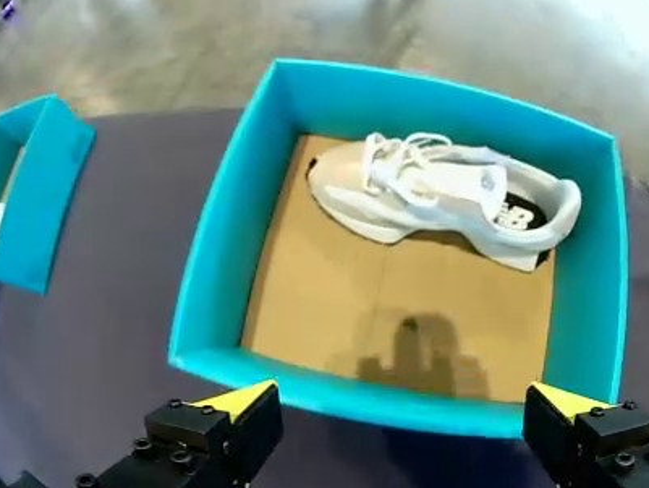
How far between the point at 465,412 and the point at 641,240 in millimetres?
380

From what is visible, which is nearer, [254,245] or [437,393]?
[437,393]

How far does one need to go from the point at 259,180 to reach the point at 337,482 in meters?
0.342

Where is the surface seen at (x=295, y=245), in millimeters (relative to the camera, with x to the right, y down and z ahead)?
(-34, 2, 395)

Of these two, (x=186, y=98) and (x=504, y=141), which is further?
(x=186, y=98)

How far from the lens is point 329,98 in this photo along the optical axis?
35.3 cm

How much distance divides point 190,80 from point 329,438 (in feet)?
5.966

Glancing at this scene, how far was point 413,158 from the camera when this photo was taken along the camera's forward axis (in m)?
0.307

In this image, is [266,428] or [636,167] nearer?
[266,428]

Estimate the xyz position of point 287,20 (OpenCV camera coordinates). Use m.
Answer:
(-0.285, -1.257, 1.639)

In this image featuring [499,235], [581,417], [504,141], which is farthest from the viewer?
[504,141]

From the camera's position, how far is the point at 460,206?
272 millimetres

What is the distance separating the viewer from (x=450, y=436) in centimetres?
31.5

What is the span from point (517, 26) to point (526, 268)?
1.935 metres

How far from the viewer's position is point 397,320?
35.7 centimetres

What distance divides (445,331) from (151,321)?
369 mm

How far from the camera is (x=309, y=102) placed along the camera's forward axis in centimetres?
37.0

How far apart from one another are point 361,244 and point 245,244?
13.0cm

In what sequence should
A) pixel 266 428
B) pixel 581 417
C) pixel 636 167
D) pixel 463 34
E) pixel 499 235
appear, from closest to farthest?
pixel 581 417 < pixel 266 428 < pixel 499 235 < pixel 636 167 < pixel 463 34

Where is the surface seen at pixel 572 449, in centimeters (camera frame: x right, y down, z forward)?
(6.2, 5.5, 6.0)

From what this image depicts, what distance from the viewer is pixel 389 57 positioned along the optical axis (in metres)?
1.462

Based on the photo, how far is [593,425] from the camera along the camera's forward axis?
5.4 cm

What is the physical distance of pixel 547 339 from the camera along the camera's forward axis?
322mm
